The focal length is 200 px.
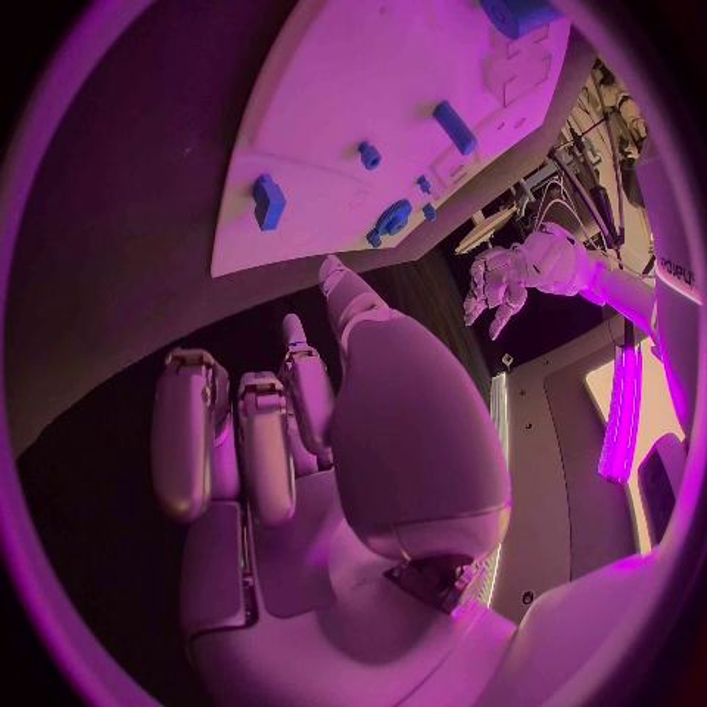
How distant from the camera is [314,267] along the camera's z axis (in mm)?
297

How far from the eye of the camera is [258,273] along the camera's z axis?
0.21 m

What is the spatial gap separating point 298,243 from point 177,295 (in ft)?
0.43

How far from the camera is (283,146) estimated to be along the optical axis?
0.272 ft

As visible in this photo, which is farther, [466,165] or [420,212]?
[420,212]

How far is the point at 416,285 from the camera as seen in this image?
1.37m

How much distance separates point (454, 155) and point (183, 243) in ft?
0.95

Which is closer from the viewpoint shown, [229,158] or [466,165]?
[229,158]

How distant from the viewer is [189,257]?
4.73 inches

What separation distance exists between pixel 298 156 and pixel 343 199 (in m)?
0.09

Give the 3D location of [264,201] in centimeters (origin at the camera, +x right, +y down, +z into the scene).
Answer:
(-5.2, -7.5, 10.2)

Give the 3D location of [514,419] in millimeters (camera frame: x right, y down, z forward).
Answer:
(1748, 552, 1605)

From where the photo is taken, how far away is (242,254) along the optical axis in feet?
0.52

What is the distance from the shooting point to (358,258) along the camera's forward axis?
0.38 metres

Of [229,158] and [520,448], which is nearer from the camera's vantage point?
[229,158]

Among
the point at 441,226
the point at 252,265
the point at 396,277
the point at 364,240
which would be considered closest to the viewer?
the point at 252,265

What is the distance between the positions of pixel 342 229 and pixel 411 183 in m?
0.10

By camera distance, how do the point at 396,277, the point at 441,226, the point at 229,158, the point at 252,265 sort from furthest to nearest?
the point at 396,277 > the point at 441,226 > the point at 252,265 > the point at 229,158

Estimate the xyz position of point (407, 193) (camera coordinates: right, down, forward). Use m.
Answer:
(0.081, -0.176, 0.232)

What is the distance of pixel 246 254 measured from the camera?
16.2cm

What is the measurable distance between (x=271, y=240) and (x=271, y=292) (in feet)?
0.37

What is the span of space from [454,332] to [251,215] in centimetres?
202.9

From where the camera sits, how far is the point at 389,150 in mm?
131
